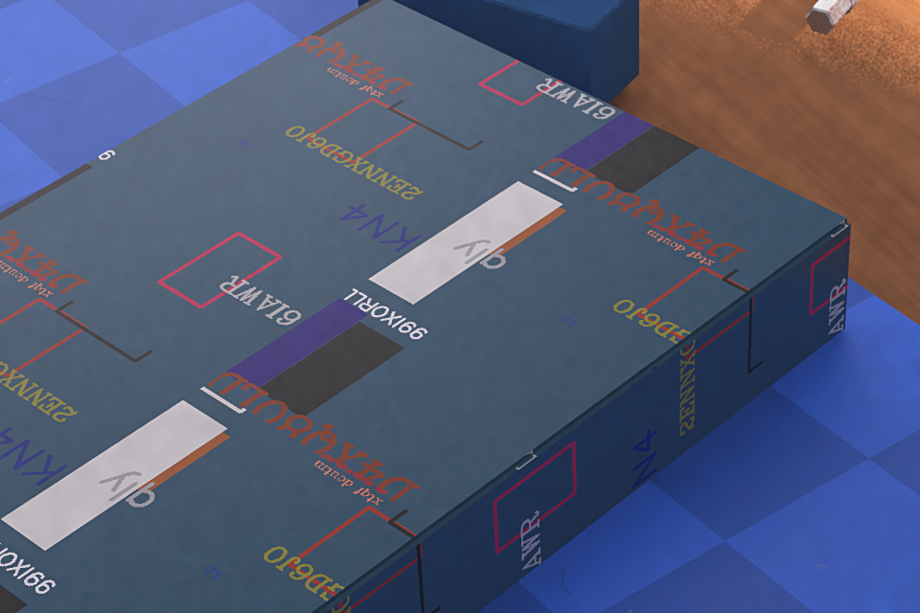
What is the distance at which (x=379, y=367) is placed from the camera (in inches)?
19.62

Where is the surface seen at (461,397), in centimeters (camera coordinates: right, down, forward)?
(0.0, 1.6, 49.1)

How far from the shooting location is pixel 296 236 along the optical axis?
53.2 centimetres

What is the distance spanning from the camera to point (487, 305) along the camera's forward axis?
512mm

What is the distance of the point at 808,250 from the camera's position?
52.2 centimetres

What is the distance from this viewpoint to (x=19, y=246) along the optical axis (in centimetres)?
53.3

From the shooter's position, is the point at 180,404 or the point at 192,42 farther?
the point at 192,42

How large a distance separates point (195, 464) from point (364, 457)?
0.030 m

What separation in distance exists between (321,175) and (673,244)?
0.075 metres

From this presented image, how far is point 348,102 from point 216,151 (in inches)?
1.24

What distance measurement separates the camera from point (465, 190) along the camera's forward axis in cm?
54.1

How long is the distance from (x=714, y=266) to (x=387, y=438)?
3.05 inches

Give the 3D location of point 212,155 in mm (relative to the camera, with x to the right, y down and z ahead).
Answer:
(-51, -31, 555)

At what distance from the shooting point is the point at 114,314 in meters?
0.514

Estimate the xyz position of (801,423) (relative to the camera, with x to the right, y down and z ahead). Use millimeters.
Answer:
(66, 23, 522)

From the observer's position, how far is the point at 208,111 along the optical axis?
1.862 ft

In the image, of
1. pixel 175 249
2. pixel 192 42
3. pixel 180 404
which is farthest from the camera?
pixel 192 42

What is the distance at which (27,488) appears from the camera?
0.476 m

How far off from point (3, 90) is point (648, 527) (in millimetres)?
210

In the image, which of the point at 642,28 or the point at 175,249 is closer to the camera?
the point at 175,249

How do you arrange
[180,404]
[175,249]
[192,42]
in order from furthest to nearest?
1. [192,42]
2. [175,249]
3. [180,404]

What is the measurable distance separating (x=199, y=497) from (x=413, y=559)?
4.0 centimetres

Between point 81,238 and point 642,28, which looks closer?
point 81,238
